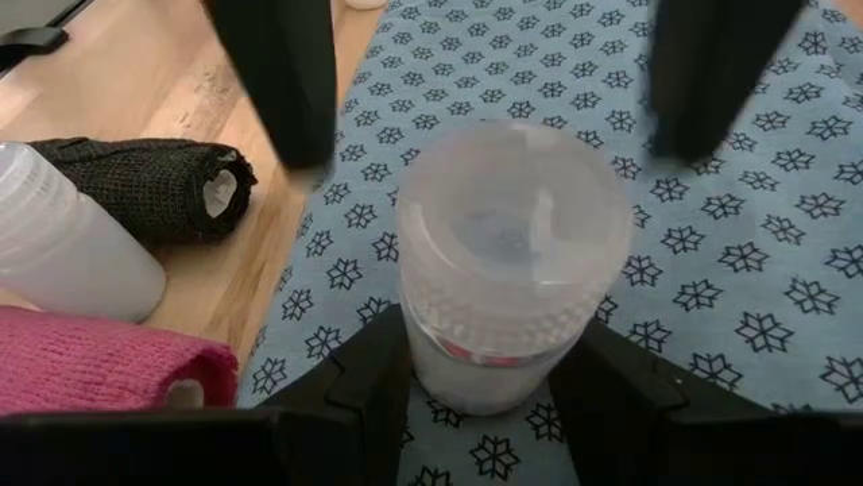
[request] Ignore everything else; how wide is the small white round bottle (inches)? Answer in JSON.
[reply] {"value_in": 1.3}
